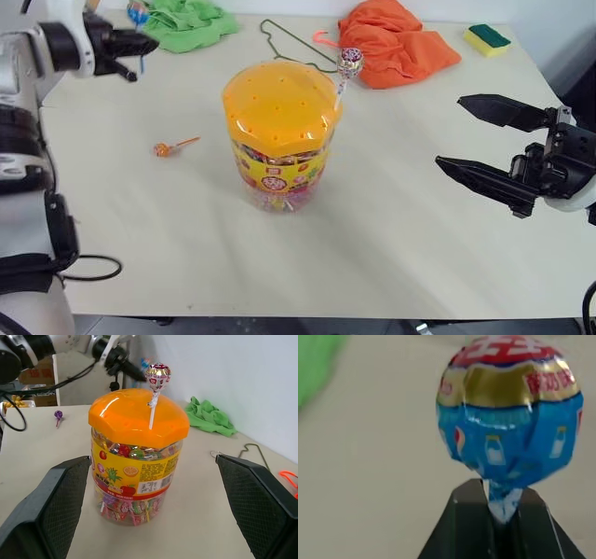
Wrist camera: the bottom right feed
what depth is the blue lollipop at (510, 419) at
6.5 cm.
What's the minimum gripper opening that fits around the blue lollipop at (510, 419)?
2.8 cm.
